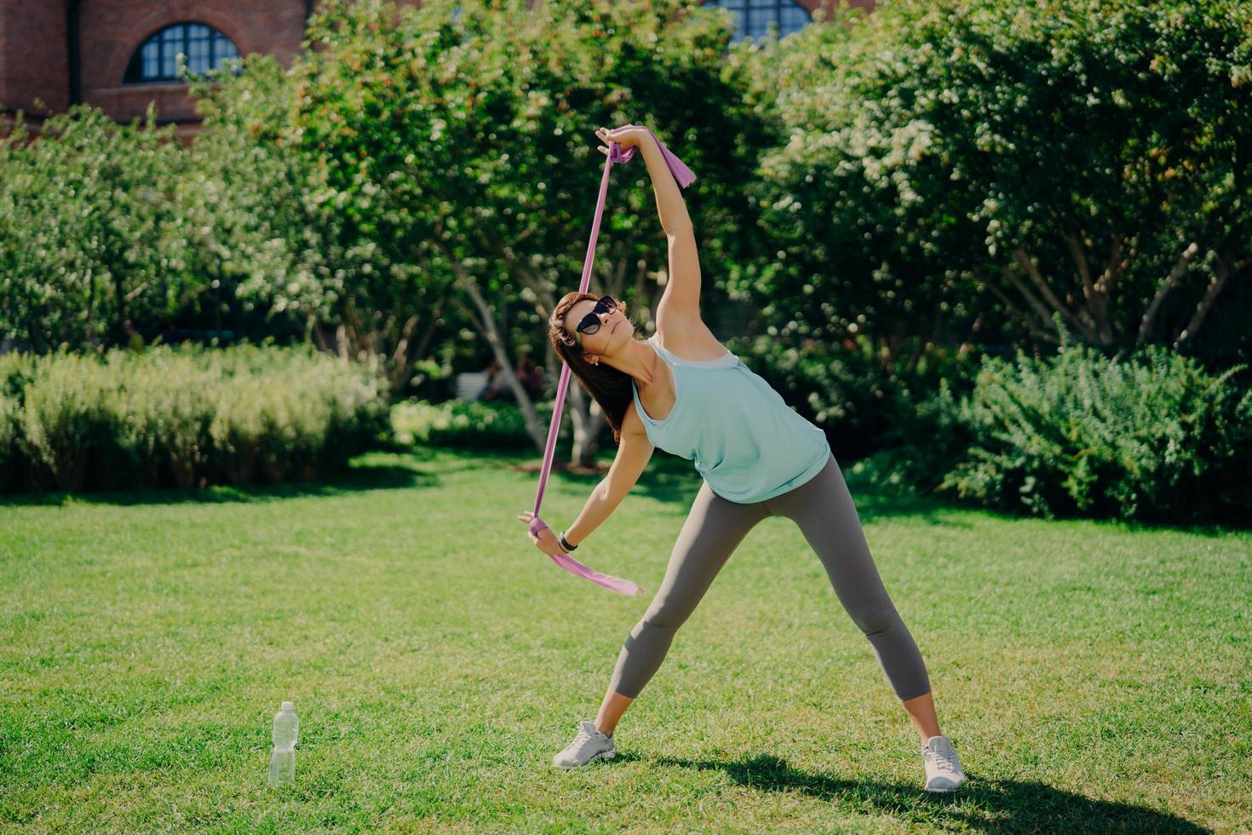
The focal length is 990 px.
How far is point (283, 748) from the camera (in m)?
3.705
